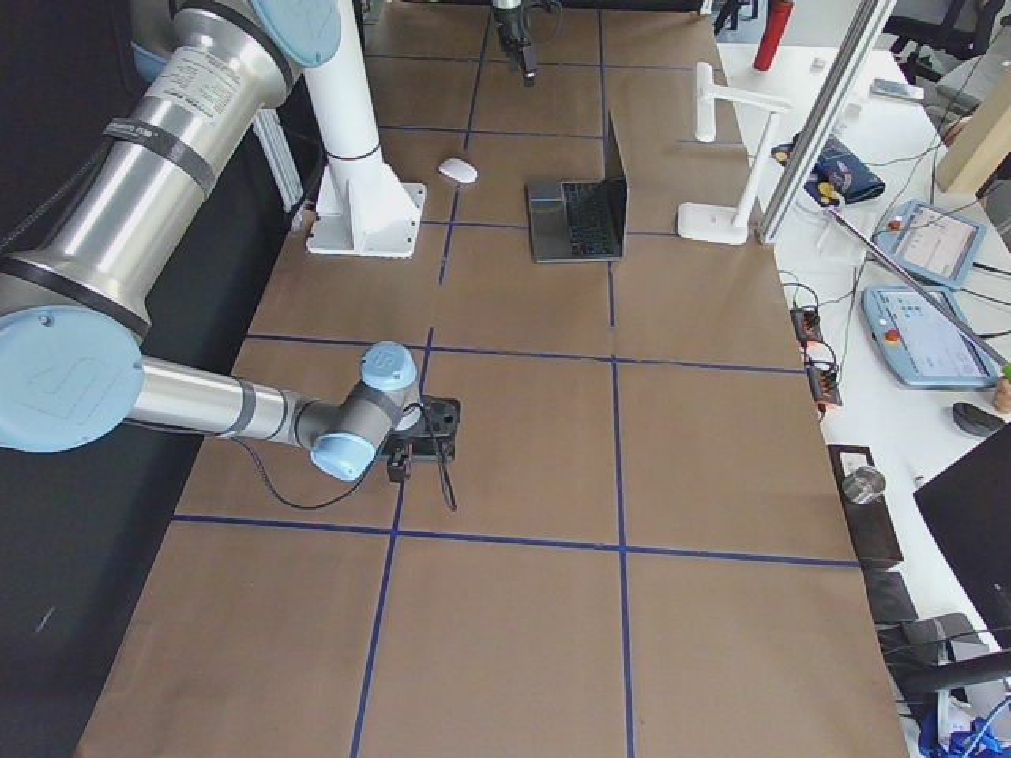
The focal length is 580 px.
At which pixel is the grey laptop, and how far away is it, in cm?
(586, 218), 149.3 cm
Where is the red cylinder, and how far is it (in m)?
(776, 24), 2.004 m
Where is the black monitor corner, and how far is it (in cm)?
(967, 506), 90.0 cm
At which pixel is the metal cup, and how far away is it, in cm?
(866, 484), 109.2 cm
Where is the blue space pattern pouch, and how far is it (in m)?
(838, 176), 1.719 m
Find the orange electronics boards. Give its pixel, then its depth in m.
(823, 378), 1.288 m
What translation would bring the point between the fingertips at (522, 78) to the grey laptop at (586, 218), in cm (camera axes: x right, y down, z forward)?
16.9, 30.9, 10.2
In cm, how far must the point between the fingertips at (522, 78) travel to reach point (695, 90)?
41.4
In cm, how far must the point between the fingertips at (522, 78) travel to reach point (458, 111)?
43.9
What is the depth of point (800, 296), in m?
1.461
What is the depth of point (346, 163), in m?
1.290
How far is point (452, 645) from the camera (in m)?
0.920
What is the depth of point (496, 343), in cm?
126.1
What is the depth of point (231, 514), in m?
1.044
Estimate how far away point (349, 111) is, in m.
1.186
